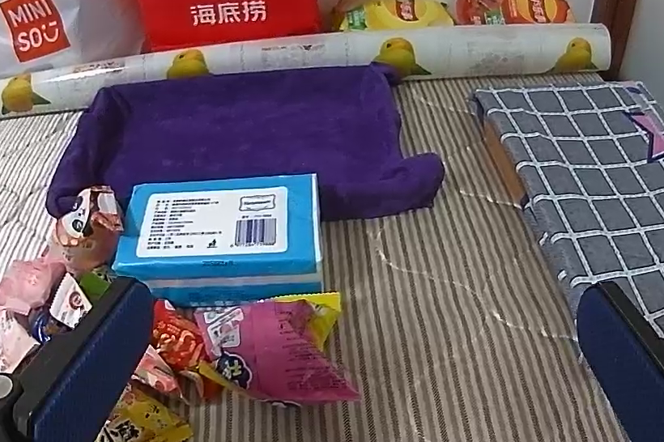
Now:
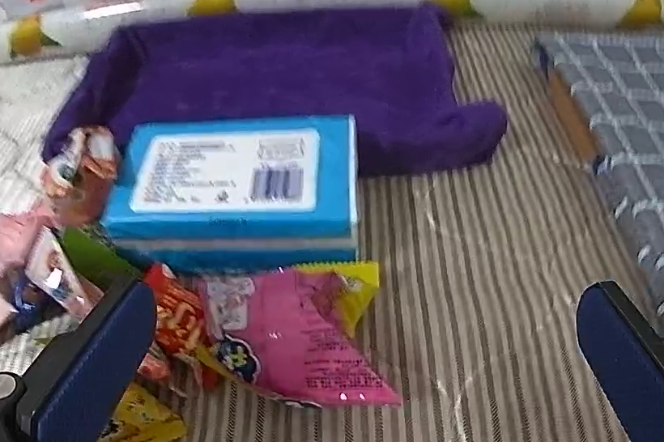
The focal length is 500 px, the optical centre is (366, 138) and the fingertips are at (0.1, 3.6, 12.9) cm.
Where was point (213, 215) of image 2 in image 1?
[205, 258]
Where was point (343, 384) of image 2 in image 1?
[317, 386]
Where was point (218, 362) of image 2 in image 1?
[218, 373]
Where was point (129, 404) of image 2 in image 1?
[147, 412]
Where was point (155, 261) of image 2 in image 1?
[159, 298]
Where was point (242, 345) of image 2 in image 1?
[237, 358]
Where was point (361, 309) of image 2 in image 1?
[327, 329]
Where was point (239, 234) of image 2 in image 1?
[227, 273]
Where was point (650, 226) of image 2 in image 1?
[566, 253]
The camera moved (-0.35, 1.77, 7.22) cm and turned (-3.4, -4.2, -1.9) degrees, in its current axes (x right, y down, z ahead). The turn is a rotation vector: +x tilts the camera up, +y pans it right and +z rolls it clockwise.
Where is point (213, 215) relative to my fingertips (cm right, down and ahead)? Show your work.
Same point in image 1: (205, 258)
Lens distortion: too large to triangulate
Depth ≈ 27.1 cm
Right of the camera ≈ -8.7 cm
Down from the camera ≈ 4.4 cm
From the fingertips = (right, down, depth) - fingertips = (-8.7, 4.4, 27.1) - (0.1, 3.6, 12.9) = (-8.8, 0.8, 14.2) cm
Between the fingers? no
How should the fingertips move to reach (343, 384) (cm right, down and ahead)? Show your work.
Same point in image 1: (317, 386)
Lens distortion: too large to triangulate
Depth ≈ 20.6 cm
Right of the camera ≈ -1.0 cm
Down from the camera ≈ 11.1 cm
From the fingertips = (right, down, depth) - fingertips = (-1.0, 11.1, 20.6) - (0.1, 3.6, 12.9) = (-1.1, 7.5, 7.7) cm
Between the fingers? no
